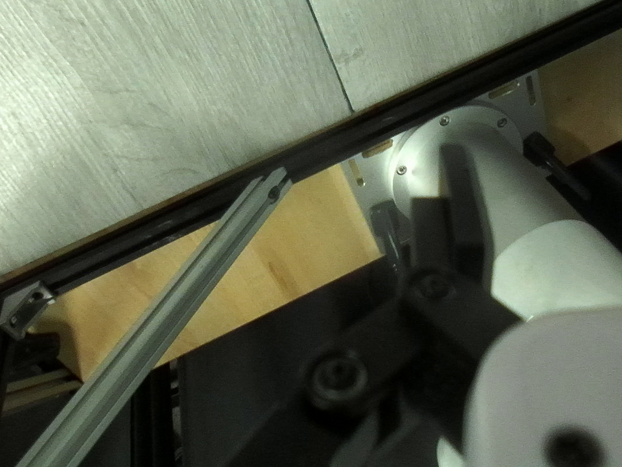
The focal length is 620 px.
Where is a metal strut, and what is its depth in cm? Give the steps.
Pixel: (165, 314)
Opposite edges: (141, 314), (174, 341)
Size in pixels = √((174 - 141)² + (341 - 314)²) = 43 px
Physical size ≈ 2.6 cm
Depth = focal length · physical size / size in pixels = 620 · 2.6 / 43 = 37.5 cm
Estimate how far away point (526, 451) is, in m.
0.069
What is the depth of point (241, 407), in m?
0.806
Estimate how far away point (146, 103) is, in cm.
43.1
